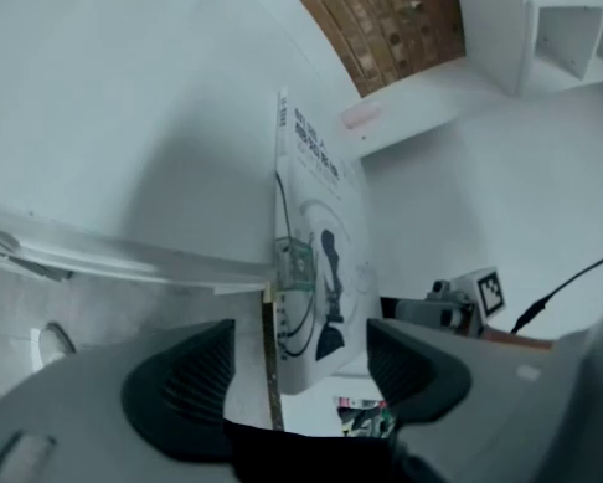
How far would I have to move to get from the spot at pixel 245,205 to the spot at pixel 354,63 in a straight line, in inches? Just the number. 27.6
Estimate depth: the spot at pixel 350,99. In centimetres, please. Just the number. 52.8
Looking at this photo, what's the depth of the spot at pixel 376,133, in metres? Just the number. 0.495
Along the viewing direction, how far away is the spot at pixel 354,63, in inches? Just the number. 18.2
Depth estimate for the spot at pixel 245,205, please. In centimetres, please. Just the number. 11.4
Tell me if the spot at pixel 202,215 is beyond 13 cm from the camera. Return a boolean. False
